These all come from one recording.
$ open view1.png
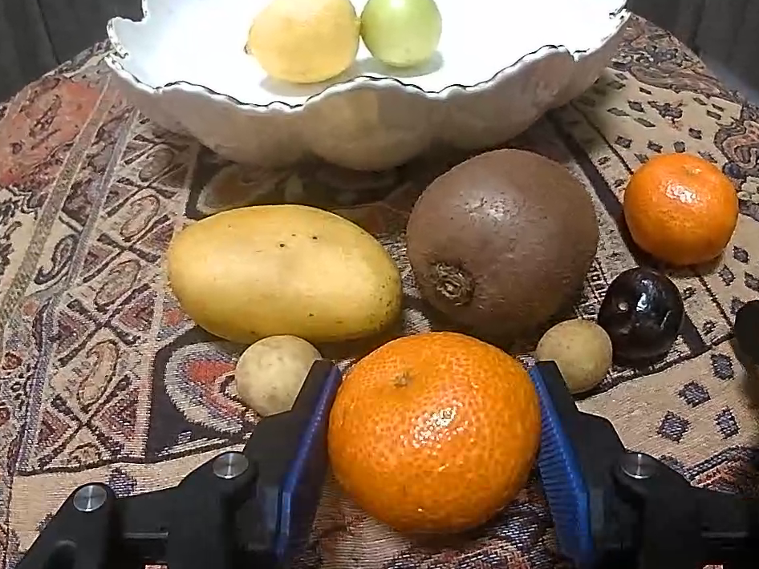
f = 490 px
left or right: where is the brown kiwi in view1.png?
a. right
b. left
a. right
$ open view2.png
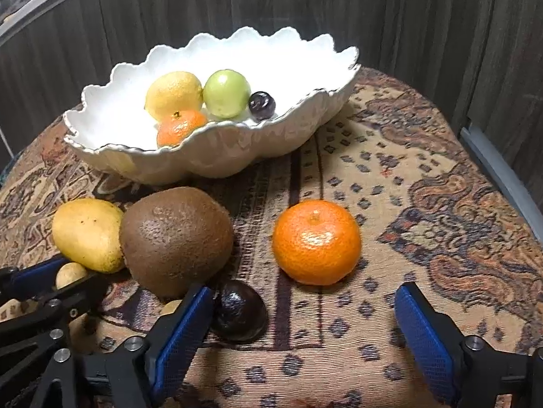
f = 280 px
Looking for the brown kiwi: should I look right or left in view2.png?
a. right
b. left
b. left
